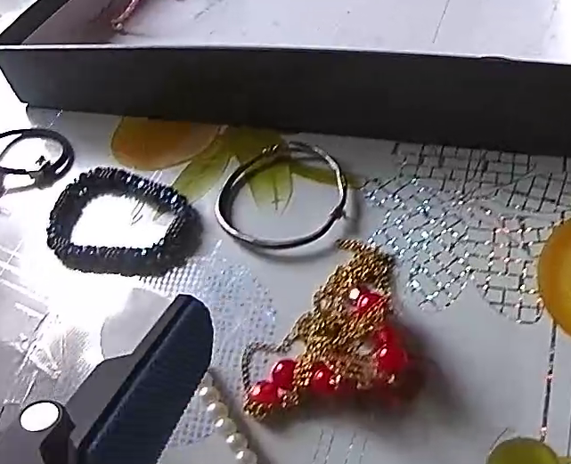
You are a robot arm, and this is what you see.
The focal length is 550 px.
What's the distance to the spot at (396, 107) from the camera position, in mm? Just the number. 188
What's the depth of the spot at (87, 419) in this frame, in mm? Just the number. 80
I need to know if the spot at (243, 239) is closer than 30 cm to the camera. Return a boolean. True
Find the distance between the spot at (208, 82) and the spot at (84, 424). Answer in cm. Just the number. 16.0
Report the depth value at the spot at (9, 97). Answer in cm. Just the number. 29.7
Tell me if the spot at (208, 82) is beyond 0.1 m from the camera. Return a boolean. True
